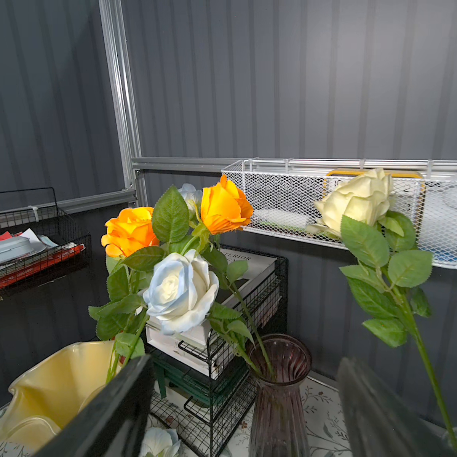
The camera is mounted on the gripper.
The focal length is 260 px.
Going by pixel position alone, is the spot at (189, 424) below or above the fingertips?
below
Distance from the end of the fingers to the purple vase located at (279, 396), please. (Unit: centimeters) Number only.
29.9
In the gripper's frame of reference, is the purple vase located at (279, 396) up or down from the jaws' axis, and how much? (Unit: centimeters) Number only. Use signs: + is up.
-25.7
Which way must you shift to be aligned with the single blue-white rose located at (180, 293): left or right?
left
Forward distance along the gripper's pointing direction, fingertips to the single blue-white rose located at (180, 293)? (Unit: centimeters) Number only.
13.5
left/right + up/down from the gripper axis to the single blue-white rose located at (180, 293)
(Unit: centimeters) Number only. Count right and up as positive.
(-6.9, -8.3)
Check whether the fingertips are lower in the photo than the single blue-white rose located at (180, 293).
yes
